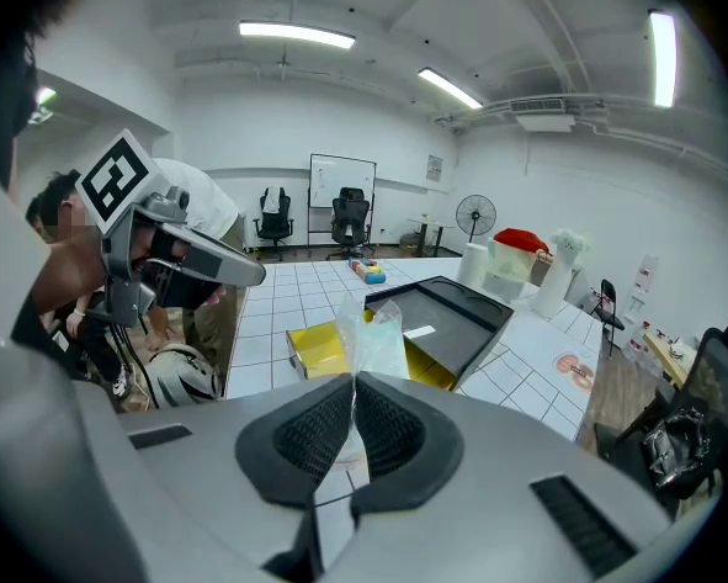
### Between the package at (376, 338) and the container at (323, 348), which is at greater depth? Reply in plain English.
The container.

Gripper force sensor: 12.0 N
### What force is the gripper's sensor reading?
12.0 N

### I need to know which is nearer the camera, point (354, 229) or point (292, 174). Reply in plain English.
That would be point (354, 229).

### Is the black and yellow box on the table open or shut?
Open

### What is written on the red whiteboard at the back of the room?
The board is white, not red.

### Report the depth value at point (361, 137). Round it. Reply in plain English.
Roughly 280 cm.

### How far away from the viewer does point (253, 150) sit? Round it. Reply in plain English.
It's about 230 cm away.

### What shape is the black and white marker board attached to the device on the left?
The marker board is square.

